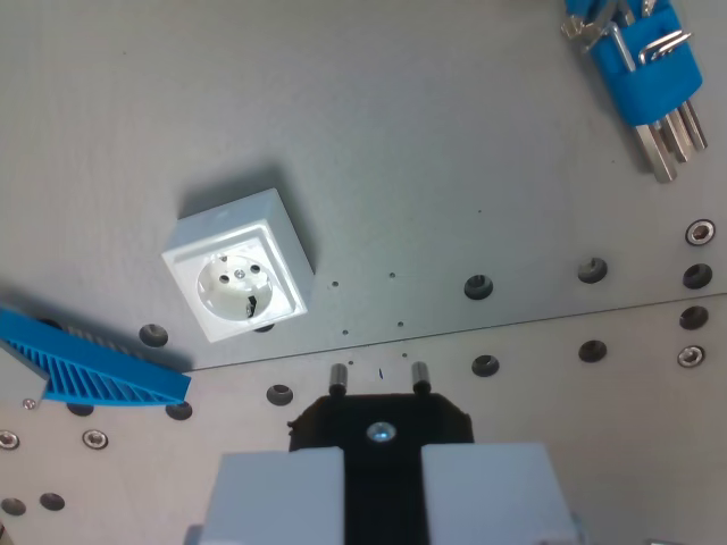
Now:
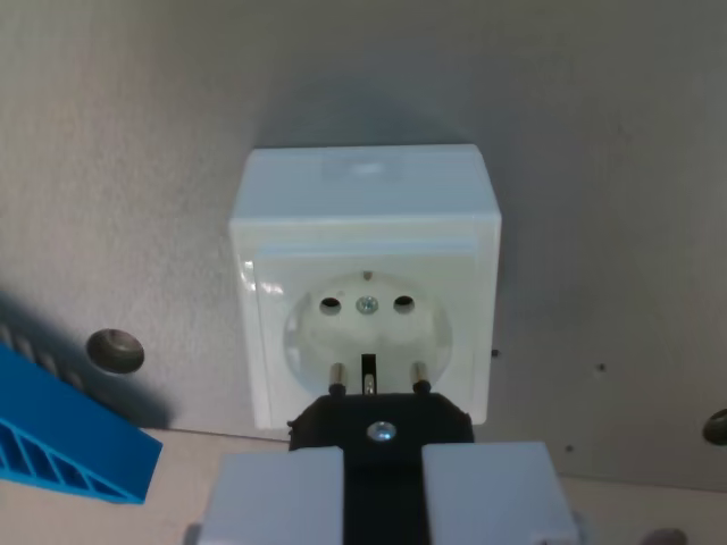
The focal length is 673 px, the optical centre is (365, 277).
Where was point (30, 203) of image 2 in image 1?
[92, 274]
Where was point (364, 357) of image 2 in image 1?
[249, 298]
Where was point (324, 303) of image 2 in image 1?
[221, 278]
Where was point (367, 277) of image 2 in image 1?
[224, 260]
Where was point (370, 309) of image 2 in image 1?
[242, 275]
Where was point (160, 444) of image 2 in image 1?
[190, 377]
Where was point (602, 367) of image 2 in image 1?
[392, 274]
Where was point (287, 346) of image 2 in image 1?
[205, 300]
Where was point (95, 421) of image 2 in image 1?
[153, 371]
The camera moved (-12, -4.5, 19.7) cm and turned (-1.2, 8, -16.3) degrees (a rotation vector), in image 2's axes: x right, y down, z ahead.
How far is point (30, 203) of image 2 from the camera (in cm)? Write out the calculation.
Same point in image 1: (92, 274)
Lens distortion: small
Corrected for the turn = (92, 274) rotated by (1.2, -8, 16.3) degrees = (-9, 163)
Parallax in y = 163 - 203 = -40 px
Pixels from centre = 163 - 277 = -114 px
Depth = (focal length · move down - pixels from centre · move ahead) / parallax = (673 · (-4.5) - (-114) · 19.7) / (-40) = (-3028.5 - (-2245.8)) / (-40) = -782.7 / (-40) = 19.6 cm
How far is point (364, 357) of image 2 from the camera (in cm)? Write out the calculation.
Same point in image 1: (249, 298)
Lens distortion: small
Corrected for the turn = (249, 298) rotated by (1.2, -8, 16.3) degrees = (151, 236)
Parallax in x = 151 - 364 = -213 px
Pixels from centre = 151 - 365 = -214 px
Depth = (focal length · move right - pixels from centre · move ahead) / parallax = (673 · (-12) - (-214) · 19.7) / (-213) = (-8076 - (-4215.8)) / (-213) = -3860.2 / (-213) = 18.1 cm
